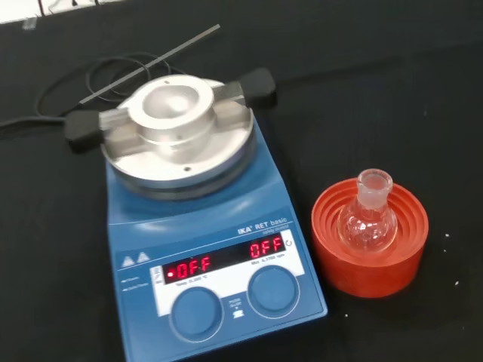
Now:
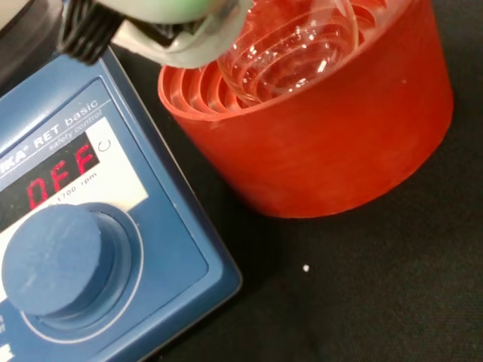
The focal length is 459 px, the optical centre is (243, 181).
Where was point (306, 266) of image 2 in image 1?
[346, 314]
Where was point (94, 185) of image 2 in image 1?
[282, 260]
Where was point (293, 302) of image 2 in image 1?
[339, 326]
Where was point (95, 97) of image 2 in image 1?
[285, 216]
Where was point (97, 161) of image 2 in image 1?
[285, 249]
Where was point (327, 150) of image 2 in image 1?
[371, 281]
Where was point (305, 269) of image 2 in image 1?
[346, 315]
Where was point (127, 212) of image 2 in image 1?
[295, 276]
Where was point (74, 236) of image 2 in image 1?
[284, 285]
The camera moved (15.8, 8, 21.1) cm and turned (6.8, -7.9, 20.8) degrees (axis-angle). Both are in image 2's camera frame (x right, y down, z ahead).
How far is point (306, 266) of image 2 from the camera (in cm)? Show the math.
Match in image 1: (346, 314)
Lens distortion: small
Corrected for the turn = (346, 314) rotated by (-6.8, 7.9, -20.8) degrees = (475, 320)
Shift in x = 475 − 306 = 169 px
Pixels from centre = 475 − 243 = 232 px
Depth = (focal length × move right − pixels from centre × move ahead) ÷ shift = (459 × 15.8 − 232 × 21.1) ÷ 169 = (7252.2 − 4895.2) ÷ 169 = 2357 ÷ 169 = 13.9 cm
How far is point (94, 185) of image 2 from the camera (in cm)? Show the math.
Match in image 1: (282, 260)
Lens distortion: small
Corrected for the turn = (282, 260) rotated by (-6.8, 7.9, -20.8) degrees = (385, 287)
Shift in x = 385 − 94 = 291 px
Pixels from centre = 385 − 243 = 142 px
Depth = (focal length × move right − pixels from centre × move ahead) ÷ shift = (459 × 15.8 − 142 × 21.1) ÷ 291 = (7252.2 − 2996.2) ÷ 291 = 4256 ÷ 291 = 14.6 cm
